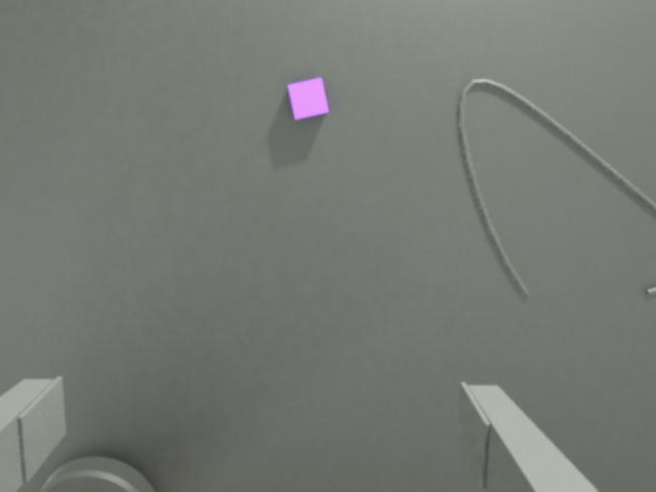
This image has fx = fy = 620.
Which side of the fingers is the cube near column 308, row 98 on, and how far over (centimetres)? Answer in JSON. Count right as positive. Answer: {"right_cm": 1.1}
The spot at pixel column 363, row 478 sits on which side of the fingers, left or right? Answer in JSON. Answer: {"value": "right"}
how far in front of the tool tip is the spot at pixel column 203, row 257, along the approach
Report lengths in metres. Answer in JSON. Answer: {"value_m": 0.278}
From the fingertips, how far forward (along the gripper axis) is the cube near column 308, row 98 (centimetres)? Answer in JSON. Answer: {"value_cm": 25.3}
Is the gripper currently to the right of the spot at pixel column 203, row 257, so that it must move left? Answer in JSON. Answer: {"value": true}
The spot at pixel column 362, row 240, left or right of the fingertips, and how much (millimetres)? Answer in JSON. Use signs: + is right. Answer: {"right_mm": 48}
